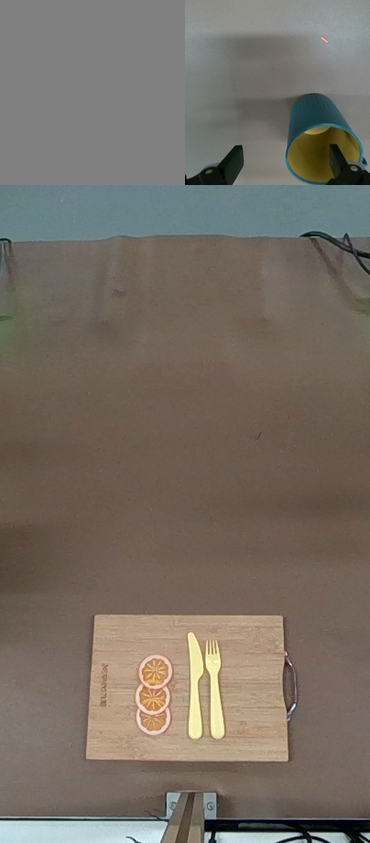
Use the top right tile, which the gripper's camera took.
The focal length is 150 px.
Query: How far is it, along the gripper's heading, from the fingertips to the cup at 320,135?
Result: roughly 7.9cm
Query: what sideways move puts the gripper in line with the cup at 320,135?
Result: right 5.1cm
